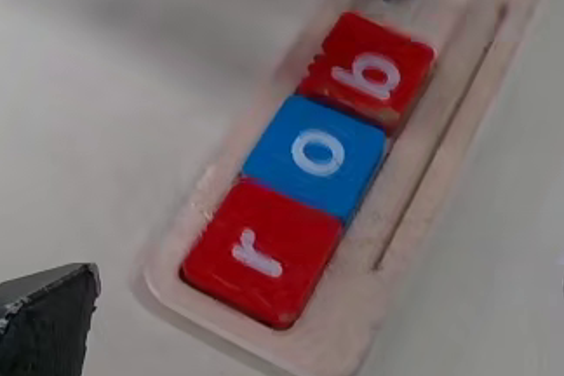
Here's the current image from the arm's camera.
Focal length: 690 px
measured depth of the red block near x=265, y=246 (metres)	0.17
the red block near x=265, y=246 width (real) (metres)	0.03
